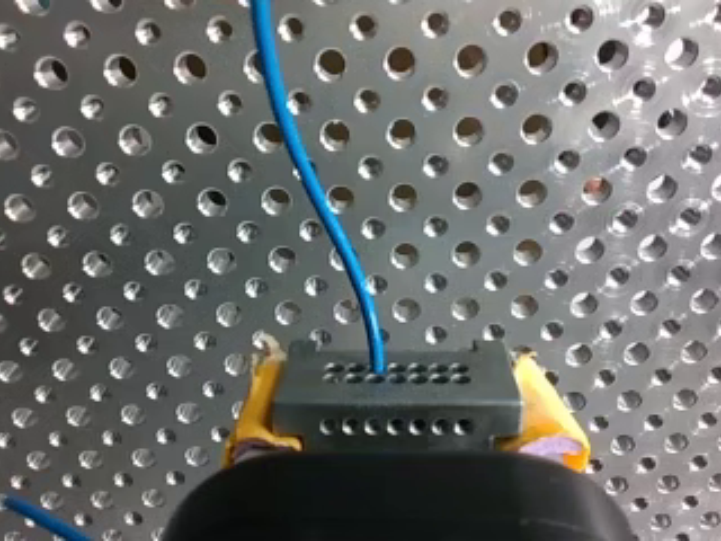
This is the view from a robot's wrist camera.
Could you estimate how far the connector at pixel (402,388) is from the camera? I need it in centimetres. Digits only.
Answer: 12
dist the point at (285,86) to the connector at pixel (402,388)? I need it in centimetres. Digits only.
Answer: 12
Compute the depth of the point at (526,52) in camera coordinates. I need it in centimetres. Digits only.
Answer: 19
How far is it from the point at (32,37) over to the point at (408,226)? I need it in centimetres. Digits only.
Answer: 12
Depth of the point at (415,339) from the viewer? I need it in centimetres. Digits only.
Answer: 24
